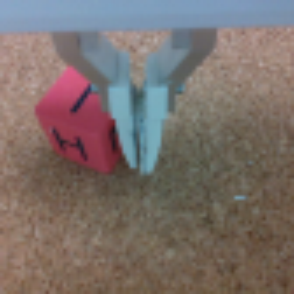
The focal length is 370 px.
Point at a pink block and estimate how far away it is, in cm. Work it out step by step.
Location: (71, 117)
Edge pixels: (53, 86), (105, 168)
Size in pixels = sqrt((105 - 53)^2 + (168 - 86)^2) = 97 px
True size ≈ 4.6 cm
Distance from the camera = focal length * true size / size in pixels = 370 * 4.6 / 97 = 17.5 cm
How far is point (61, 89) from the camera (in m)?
0.17
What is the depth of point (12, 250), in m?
0.17
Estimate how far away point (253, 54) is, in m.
0.23
